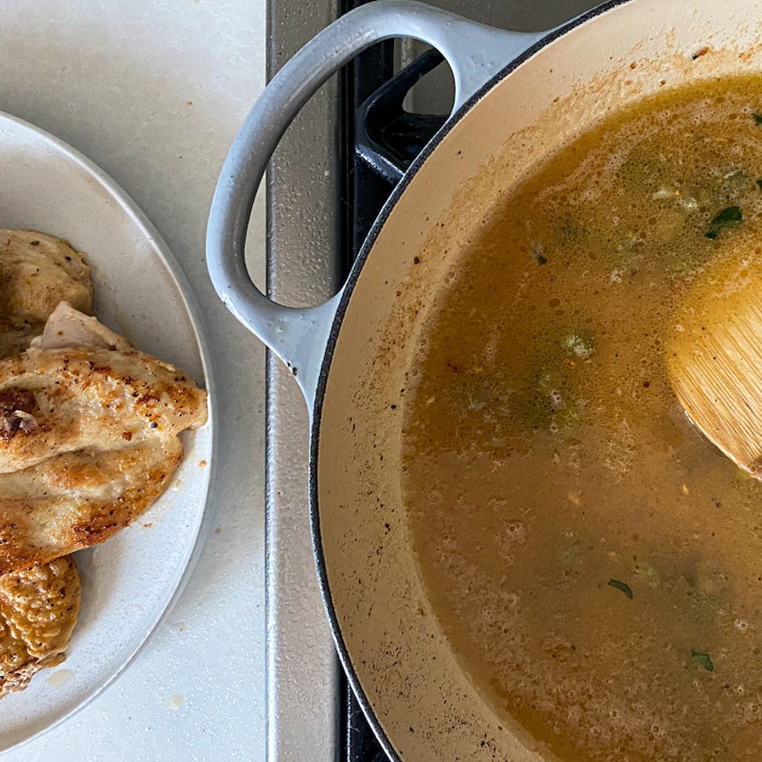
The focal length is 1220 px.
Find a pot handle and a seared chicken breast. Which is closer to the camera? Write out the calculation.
Pot handle: pixel (276, 120), depth: about 34.5 cm
Seared chicken breast: pixel (27, 291), depth: about 41.0 cm
Comparison: 34.5 < 41.0
Closer: pot handle
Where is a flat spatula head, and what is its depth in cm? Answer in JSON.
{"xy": [759, 353], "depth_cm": 39.6}
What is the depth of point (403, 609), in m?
0.405
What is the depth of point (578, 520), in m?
0.405
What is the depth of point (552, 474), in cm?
40.5
